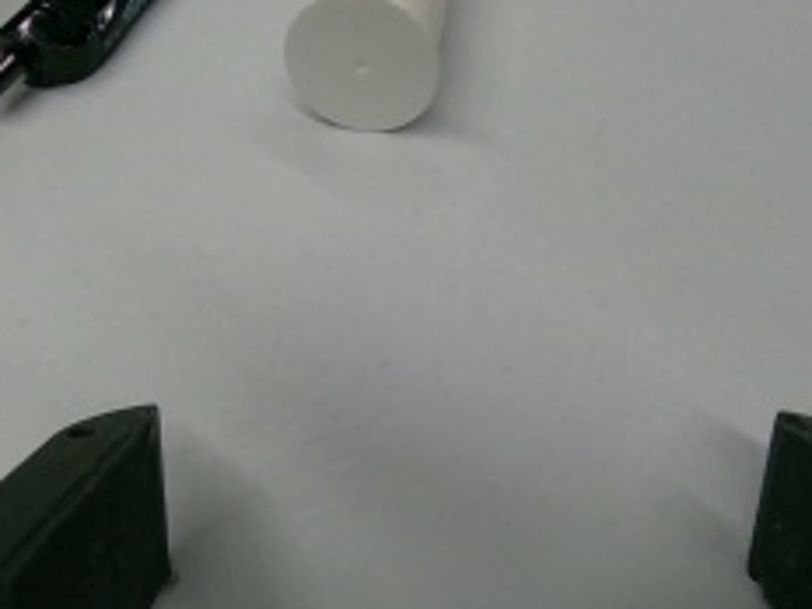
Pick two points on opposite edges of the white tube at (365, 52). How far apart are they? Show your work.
True size ≈ 2.6 cm
Endpoints: (285, 52), (439, 52)
Size in the image = 439 − 285 = 154 px
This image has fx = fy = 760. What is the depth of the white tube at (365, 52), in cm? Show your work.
Distance = focal length × true size / size in the image = 760 × 2.6 / 154 = 12.8 cm
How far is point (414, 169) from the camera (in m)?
0.14
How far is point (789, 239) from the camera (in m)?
0.13
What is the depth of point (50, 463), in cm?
7.4
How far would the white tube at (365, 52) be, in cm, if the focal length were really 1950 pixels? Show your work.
Distance = focal length × true size / size in the image = 1950 × 2.6 / 154 = 32.9 cm
